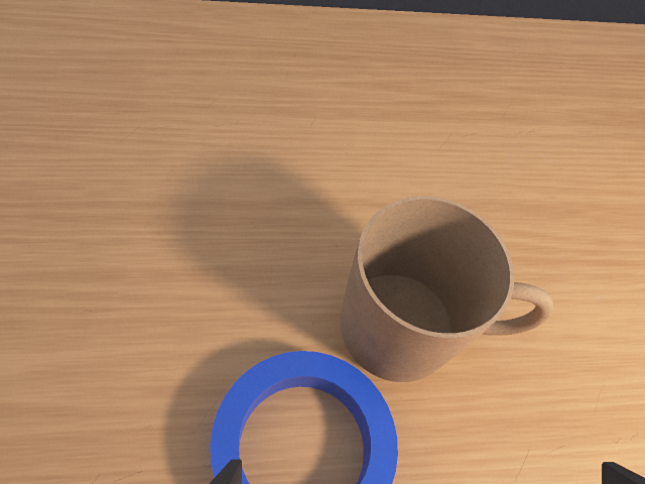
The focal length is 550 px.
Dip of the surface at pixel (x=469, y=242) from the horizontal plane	88 degrees
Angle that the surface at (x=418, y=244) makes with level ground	87 degrees
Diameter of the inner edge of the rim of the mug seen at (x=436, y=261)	0.083 m
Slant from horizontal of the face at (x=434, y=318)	0 degrees
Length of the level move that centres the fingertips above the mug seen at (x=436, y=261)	0.132 m
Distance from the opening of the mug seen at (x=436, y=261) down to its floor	0.091 m
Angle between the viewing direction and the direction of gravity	31 degrees
